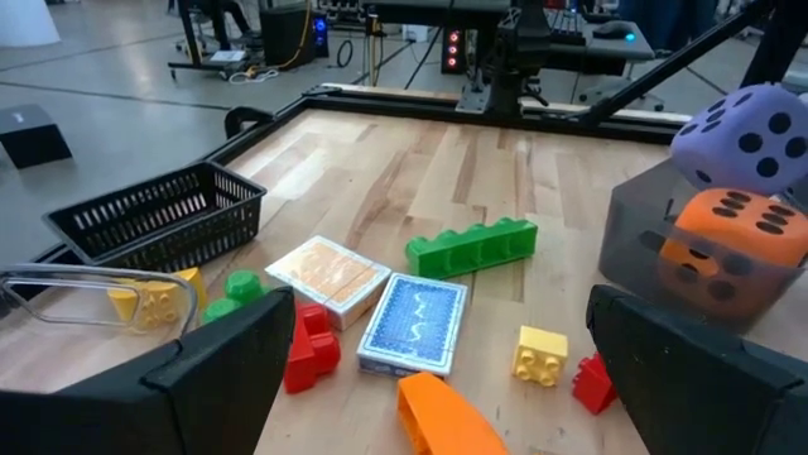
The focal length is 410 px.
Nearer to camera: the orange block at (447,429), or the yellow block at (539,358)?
The orange block
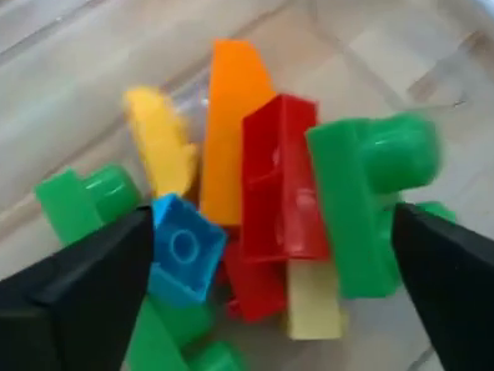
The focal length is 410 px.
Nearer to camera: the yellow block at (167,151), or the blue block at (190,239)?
The blue block
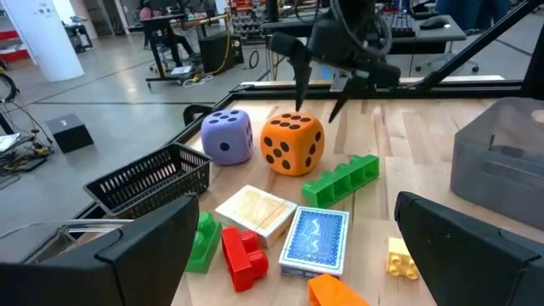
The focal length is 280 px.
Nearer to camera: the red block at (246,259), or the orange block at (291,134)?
The red block
